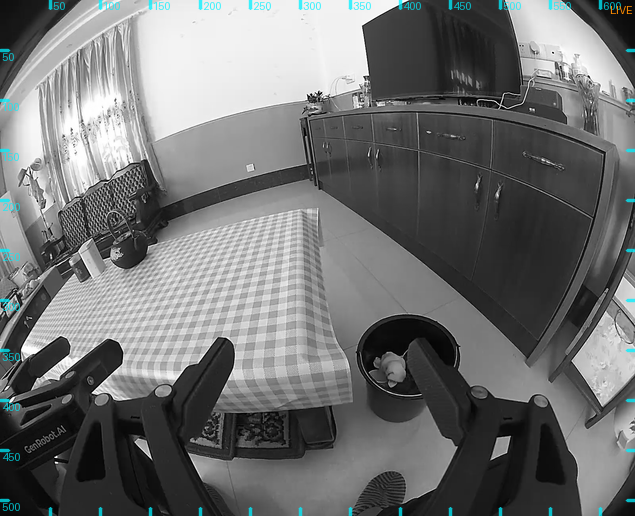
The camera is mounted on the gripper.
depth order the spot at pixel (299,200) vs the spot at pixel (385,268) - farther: The spot at pixel (299,200)
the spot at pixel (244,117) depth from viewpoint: 7.4 ft
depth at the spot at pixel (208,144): 7.5 ft
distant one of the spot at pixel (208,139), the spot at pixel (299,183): The spot at pixel (299,183)
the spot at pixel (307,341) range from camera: 1.0 ft
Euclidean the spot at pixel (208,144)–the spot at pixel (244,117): 1.7 ft
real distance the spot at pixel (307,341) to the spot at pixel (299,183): 9.0 ft
